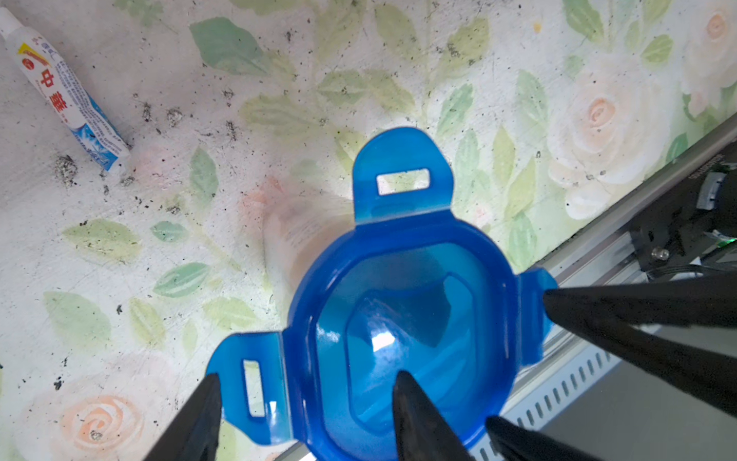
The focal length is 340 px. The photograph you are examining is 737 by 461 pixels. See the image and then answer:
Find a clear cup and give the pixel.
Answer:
[297, 241]

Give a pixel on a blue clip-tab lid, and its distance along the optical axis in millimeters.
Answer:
(399, 328), 123 millimeters

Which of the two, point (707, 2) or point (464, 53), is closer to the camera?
point (464, 53)

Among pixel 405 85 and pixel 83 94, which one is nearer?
pixel 83 94

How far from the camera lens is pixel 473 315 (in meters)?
0.134

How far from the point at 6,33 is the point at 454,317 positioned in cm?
25.5

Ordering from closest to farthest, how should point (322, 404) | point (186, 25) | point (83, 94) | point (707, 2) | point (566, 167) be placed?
1. point (322, 404)
2. point (83, 94)
3. point (186, 25)
4. point (566, 167)
5. point (707, 2)

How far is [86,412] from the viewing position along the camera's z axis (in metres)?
0.210

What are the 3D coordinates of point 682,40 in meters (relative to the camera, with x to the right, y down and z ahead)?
(0.284, -0.166, 0.359)

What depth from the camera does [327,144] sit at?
0.241 metres

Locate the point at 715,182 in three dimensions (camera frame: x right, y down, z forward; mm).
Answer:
(315, -45, 378)

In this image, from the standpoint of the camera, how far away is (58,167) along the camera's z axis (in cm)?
17.7

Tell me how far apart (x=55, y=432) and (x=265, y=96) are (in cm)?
24.7

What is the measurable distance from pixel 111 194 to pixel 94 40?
0.285ft

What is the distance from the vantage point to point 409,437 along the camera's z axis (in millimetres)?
88

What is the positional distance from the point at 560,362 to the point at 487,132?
0.709 ft

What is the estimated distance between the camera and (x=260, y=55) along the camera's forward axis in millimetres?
212

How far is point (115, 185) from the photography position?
191 millimetres

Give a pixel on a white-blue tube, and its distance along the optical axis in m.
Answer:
(65, 93), 0.159 m

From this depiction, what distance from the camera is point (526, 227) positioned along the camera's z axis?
0.326m
